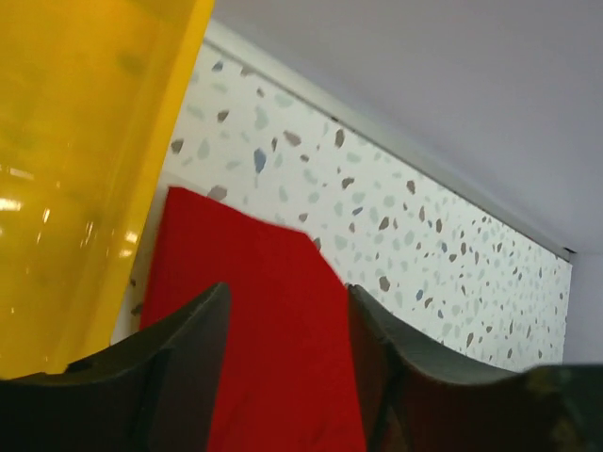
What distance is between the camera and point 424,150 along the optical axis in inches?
18.21

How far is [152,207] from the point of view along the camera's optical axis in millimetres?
275

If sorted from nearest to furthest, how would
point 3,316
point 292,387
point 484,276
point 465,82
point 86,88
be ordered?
1. point 3,316
2. point 86,88
3. point 465,82
4. point 292,387
5. point 484,276

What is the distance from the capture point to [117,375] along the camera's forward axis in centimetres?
6.1

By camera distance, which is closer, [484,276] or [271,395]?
[271,395]

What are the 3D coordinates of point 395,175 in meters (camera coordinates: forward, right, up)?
(0.443, 0.106, 0.065)

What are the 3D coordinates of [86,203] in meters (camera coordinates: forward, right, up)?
(0.247, -0.150, 0.017)

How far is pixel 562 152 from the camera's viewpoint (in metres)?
0.401

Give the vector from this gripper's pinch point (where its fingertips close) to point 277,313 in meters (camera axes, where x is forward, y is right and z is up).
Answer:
(0.193, -0.020, -0.054)

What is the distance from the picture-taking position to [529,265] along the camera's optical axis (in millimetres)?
673

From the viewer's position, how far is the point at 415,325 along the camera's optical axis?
46.9cm

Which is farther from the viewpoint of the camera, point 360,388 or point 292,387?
point 292,387

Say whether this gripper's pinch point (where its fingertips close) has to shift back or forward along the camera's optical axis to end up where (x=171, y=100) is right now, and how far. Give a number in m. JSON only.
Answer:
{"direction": "forward", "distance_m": 0.075}

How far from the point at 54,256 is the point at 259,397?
0.204 m

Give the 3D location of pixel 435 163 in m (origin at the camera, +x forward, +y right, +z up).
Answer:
(0.488, 0.171, 0.088)

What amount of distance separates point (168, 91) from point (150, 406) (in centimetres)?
20.0

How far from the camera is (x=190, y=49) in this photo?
230 mm

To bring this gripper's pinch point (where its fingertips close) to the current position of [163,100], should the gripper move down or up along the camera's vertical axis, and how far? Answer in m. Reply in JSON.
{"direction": "up", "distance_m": 0.103}

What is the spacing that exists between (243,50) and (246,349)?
0.863 feet

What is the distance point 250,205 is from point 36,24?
18.8 cm

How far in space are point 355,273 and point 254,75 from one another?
22.5 cm

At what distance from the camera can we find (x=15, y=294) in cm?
22.4

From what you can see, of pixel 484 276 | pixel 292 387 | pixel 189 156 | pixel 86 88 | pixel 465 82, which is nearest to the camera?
pixel 86 88

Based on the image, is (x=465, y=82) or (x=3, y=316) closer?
(x=3, y=316)

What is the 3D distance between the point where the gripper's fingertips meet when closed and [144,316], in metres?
0.172

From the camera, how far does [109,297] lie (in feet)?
0.670

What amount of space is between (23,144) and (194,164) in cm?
11.0
